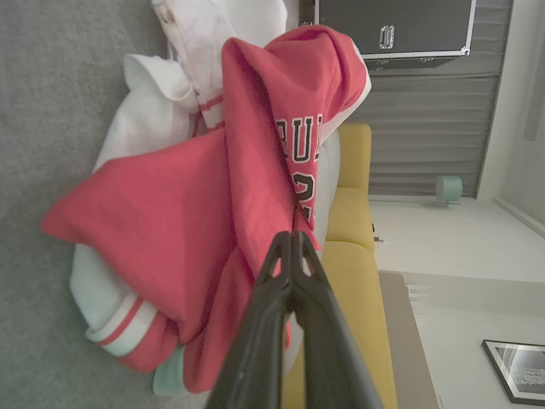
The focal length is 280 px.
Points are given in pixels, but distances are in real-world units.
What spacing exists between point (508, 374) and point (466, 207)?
213.2 centimetres

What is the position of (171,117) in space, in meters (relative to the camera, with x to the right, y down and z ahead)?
(-0.048, -0.042, 0.139)

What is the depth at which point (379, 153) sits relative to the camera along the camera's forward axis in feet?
11.314

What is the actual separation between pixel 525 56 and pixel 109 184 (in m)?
4.062

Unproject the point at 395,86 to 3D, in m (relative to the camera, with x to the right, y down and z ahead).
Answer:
(1.400, -1.343, 3.173)

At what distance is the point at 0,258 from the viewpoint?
0.322 feet

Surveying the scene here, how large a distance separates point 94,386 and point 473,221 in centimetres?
332.6

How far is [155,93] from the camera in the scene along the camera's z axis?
135 mm

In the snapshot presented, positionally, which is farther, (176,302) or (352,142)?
(352,142)

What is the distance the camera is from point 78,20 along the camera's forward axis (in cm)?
12.2

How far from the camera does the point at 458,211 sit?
295.7 centimetres

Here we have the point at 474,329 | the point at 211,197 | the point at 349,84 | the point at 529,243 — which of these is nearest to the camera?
the point at 211,197

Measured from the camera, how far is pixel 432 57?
214.7 cm

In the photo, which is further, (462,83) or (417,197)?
(417,197)

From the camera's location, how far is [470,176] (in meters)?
3.292

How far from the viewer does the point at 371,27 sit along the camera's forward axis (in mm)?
2137

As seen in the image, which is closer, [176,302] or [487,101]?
[176,302]

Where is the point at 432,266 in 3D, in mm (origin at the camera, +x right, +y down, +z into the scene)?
(1167, 449, 1956)

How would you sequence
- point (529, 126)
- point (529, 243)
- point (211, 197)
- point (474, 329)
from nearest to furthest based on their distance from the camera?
point (211, 197) < point (474, 329) < point (529, 243) < point (529, 126)

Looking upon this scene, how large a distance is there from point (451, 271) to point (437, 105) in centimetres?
213.3

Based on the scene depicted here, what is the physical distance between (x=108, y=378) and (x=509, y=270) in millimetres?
2490

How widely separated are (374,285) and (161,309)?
1391 mm

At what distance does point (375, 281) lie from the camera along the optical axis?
1407 mm
